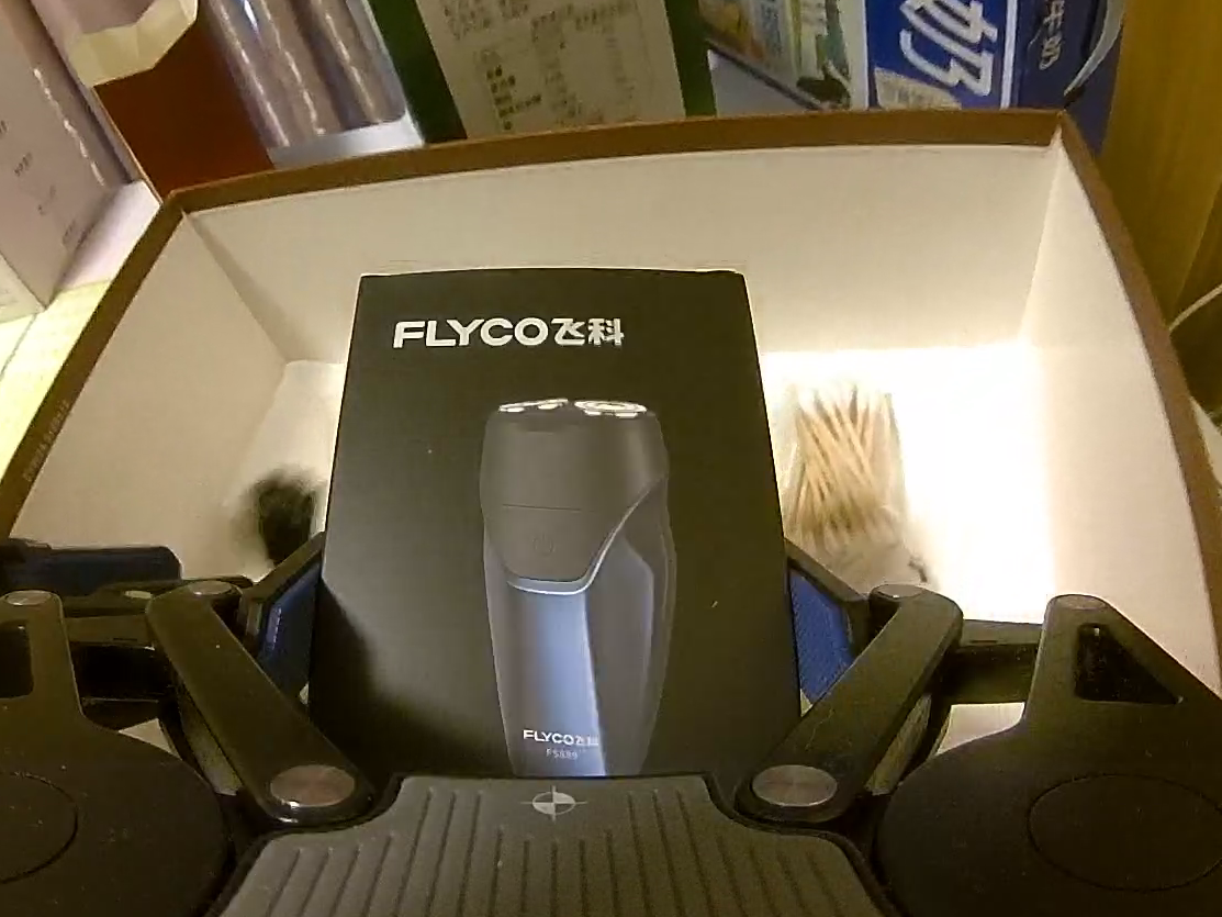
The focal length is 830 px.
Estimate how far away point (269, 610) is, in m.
0.104
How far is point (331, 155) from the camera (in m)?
0.522
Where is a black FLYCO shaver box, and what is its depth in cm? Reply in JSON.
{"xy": [557, 556], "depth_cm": 11.7}
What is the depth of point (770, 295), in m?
0.303
